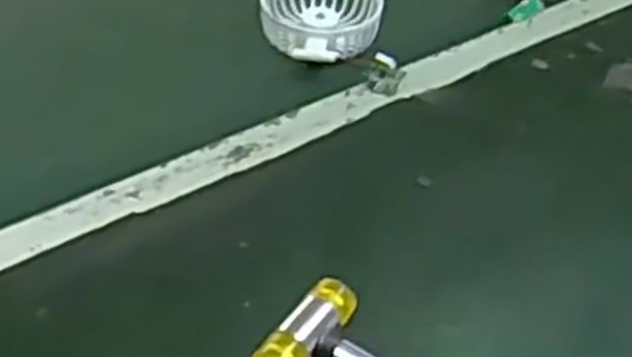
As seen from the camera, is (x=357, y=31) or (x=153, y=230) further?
(x=357, y=31)

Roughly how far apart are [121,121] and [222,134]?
2.54 inches

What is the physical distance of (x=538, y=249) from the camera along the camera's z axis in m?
0.575

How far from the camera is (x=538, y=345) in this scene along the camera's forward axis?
52.5cm

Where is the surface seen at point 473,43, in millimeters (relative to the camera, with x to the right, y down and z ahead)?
(114, -97, 742)

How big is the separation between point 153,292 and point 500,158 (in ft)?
0.760

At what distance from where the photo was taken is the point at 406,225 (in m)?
0.583

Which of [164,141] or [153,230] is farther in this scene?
[164,141]

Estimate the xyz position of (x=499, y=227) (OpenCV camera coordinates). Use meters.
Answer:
(0.105, 0.028, 0.586)

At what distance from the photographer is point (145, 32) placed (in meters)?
0.709

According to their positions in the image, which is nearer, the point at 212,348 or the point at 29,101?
the point at 212,348

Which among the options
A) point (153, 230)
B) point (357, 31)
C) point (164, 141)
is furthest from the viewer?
point (357, 31)

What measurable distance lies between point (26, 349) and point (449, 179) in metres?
0.261

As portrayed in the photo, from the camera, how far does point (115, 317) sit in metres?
0.515

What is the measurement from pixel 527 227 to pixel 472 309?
0.071 m

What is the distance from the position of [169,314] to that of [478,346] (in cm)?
15.8

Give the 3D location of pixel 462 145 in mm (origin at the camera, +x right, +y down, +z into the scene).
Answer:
(91, -20, 633)

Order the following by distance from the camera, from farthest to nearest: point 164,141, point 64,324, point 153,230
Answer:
1. point 164,141
2. point 153,230
3. point 64,324

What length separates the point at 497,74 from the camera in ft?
2.286

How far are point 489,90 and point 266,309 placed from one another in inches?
9.57

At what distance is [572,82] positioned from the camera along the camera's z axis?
0.693 meters

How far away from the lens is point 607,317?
0.537m

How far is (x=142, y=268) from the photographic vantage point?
535mm
